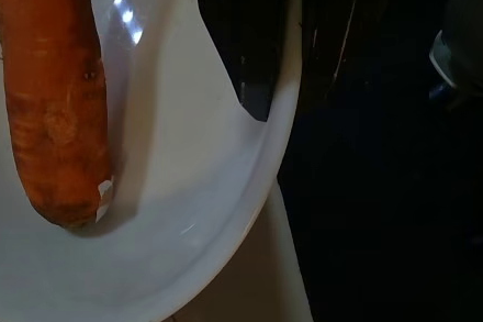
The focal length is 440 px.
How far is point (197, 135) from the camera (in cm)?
13.0
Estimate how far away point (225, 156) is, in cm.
12.0
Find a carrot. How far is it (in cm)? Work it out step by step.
Pixel: (44, 63)
Endpoints: (4, 66), (100, 51)
Size in the image = sqrt((100 - 4)**2 + (66 - 51)**2) = 97 px
Physical size ~ 2.7 cm
Distance = focal length * physical size / size in the image = 440 * 2.7 / 97 = 12.2 cm
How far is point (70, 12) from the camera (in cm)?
12.0
